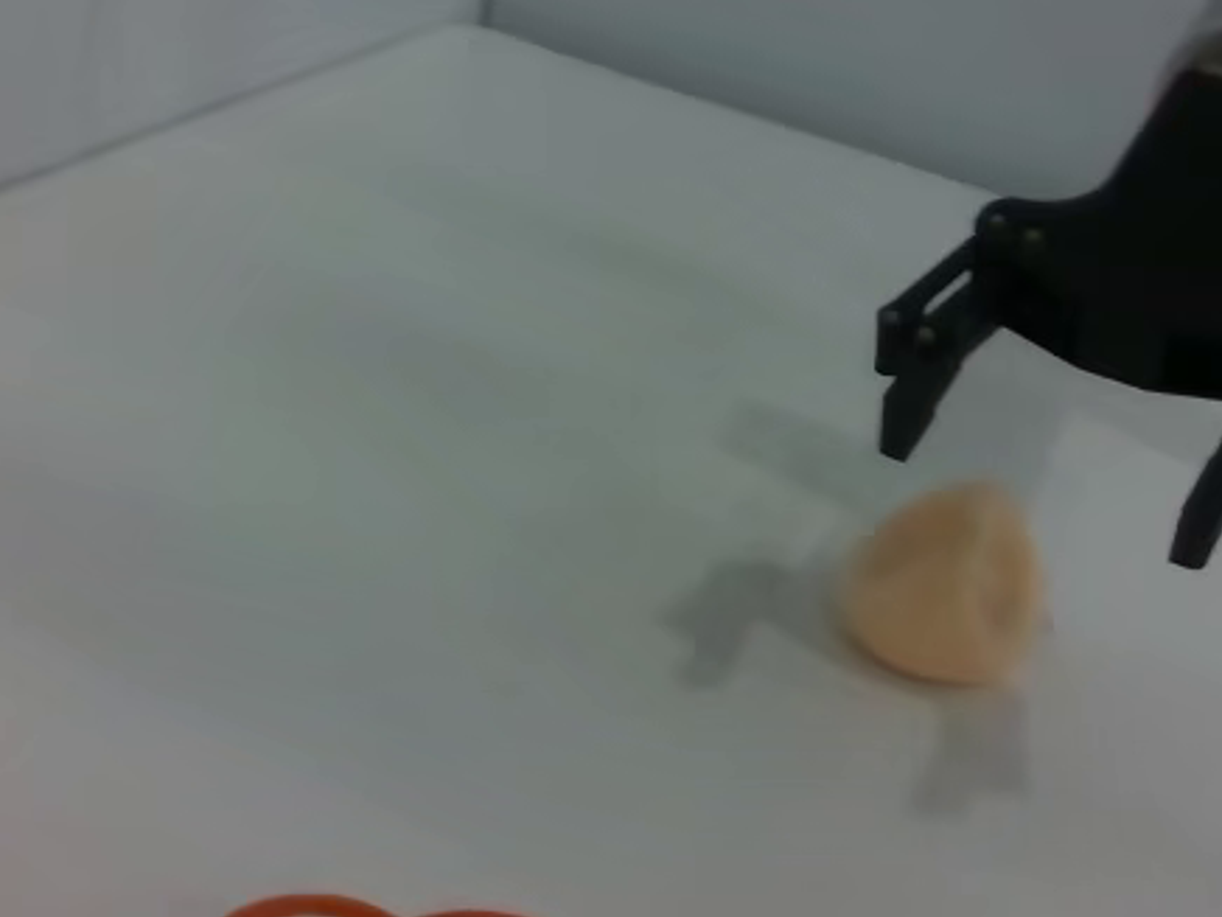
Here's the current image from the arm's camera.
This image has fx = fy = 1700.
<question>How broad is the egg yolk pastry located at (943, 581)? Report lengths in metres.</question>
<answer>0.050 metres</answer>
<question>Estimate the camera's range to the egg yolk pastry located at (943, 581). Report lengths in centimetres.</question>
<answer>44.4 centimetres</answer>
